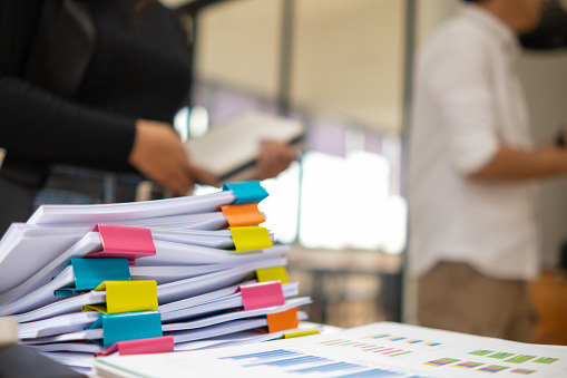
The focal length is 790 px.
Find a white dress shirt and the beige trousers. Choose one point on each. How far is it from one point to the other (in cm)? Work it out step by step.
White dress shirt: at (465, 145), depth: about 200.5 cm
Beige trousers: at (475, 303), depth: about 206.5 cm
Difference in the image plane: about 41.1 cm
Depth difference = 206.5 - 200.5 = 6.0 cm
Distance = sqrt(difference in the image plane^2 + depth difference^2) = sqrt(41.1^2 + 6.0^2) = 41.5 cm
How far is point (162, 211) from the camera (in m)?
1.043
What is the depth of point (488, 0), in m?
2.193
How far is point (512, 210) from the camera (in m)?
2.114
